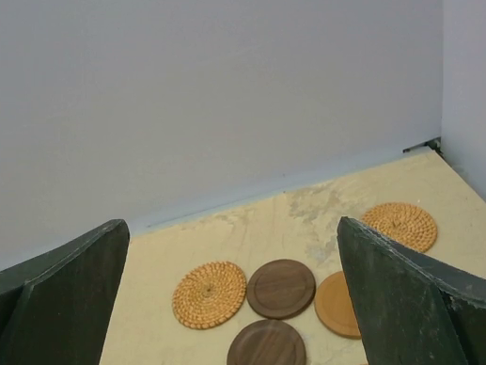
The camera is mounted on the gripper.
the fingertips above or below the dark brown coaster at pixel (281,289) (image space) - Above
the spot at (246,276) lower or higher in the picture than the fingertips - Lower
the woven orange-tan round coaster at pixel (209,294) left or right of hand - Left
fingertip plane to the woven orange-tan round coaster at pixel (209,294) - 12.2 cm
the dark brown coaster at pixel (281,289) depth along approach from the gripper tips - 11.5 cm
